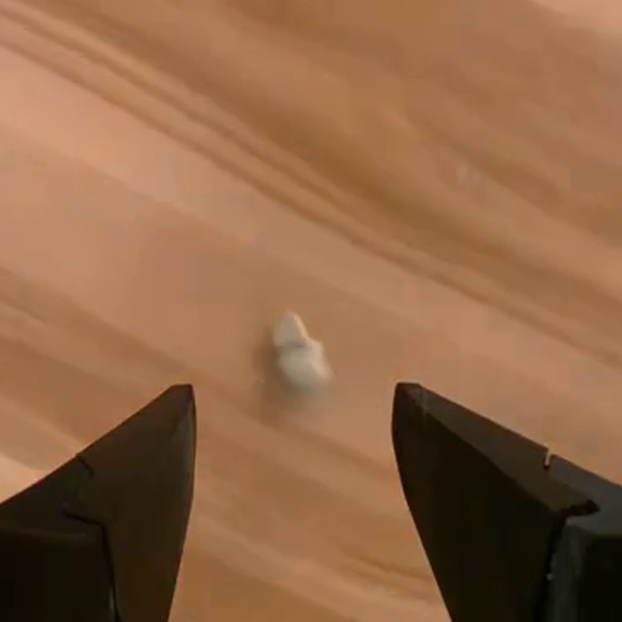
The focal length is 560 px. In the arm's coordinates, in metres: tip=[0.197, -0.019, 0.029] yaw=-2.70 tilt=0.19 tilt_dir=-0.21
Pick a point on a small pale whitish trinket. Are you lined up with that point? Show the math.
Small pale whitish trinket: at (301, 360)
Where the gripper would land: (311, 349)
Gap right in the image ~ -0.003 m
Gap up in the image ~ -0.003 m
Image right, in the arm's axes = (cos(yaw), sin(yaw)) = (cos(-2.70), sin(-2.70)) = (-0.904, -0.427)
Image up, in the arm's axes = (-sin(yaw), cos(yaw)) = (0.427, -0.904)
Move = gap right * image right + gap up * image up = -0.003 * (-0.904, -0.427) + (-0.003) * (0.427, -0.904) = (0.001, 0.004) m
Target = tip + move = (0.197, -0.019) + (0.001, 0.004) = (0.198, -0.015) m
Distance to move = sqrt(0.001**2 + 0.004**2) = 0.004 m
Lined up (within 0.02 m)? 0.004 < 0.02, so yes
